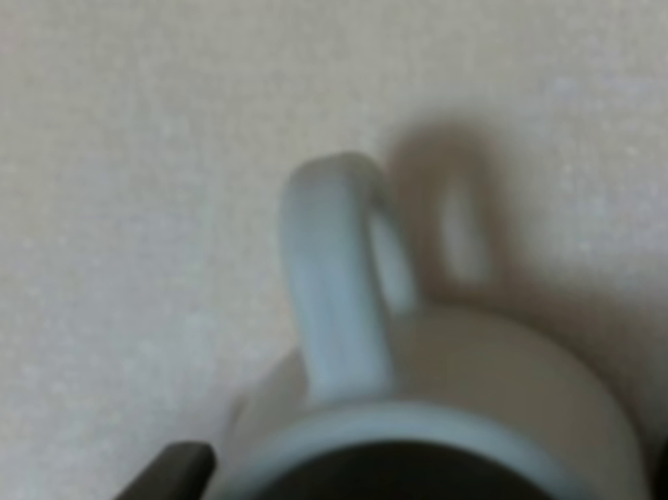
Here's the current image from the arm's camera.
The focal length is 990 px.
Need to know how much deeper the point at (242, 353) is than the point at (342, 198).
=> 1.4 inches
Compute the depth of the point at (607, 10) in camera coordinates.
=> 4.2 inches
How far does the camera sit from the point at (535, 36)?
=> 4.3 inches
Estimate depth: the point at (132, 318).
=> 5.1 inches
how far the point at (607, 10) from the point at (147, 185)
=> 2.3 inches
